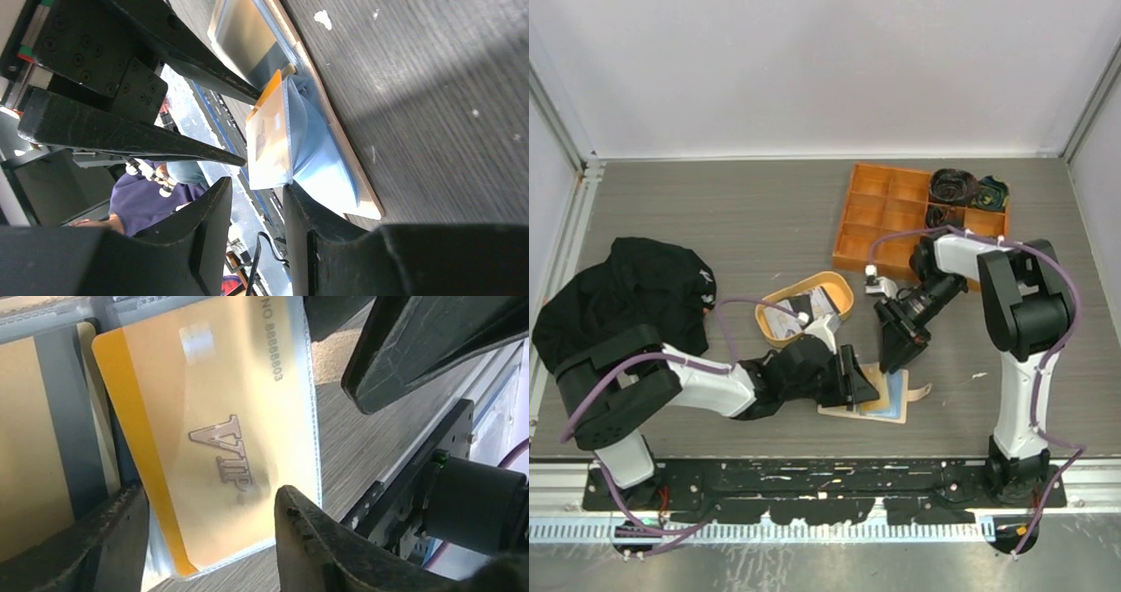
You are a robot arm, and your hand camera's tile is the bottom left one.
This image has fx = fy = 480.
**Within 0.01 m, is the end effector aimed at the sleeved gold card located at (223,422)? (Y/N)**
N

**I need the approach-axis distance from the fingertips to the sleeved gold card located at (223,422). Answer in m.**
0.01

